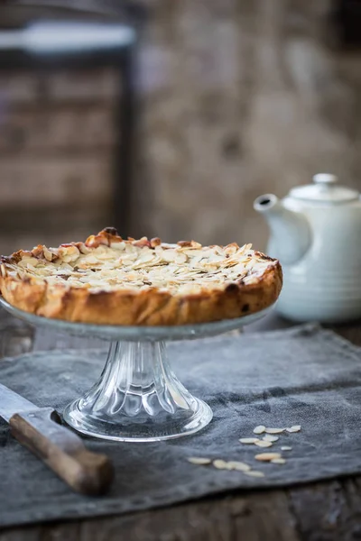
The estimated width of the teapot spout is 5 cm.
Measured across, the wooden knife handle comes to 3 cm.
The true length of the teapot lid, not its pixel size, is 8 cm.
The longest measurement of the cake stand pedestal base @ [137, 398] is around 13 cm.
